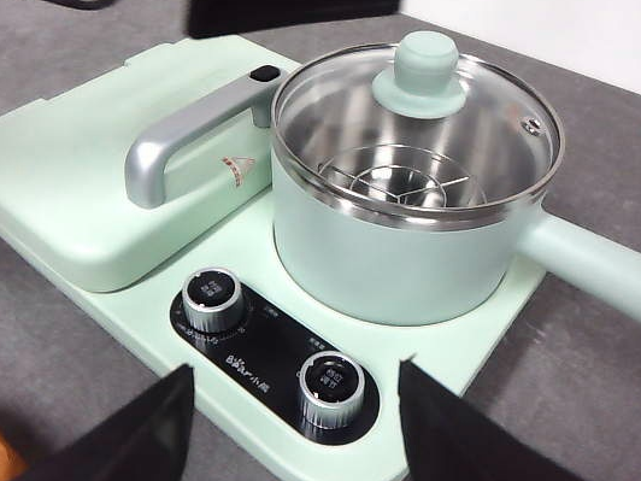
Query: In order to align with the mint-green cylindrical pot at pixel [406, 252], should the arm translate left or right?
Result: Measured against the claw, the mint-green cylindrical pot at pixel [406, 252] lies right.
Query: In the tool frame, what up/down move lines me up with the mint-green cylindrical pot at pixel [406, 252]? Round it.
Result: For the arm to point straight at the mint-green cylindrical pot at pixel [406, 252], its up/down shift in the tool frame is 1 in down.
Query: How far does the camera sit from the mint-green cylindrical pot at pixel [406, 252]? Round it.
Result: The mint-green cylindrical pot at pixel [406, 252] lies at roughly 11 in from the camera.
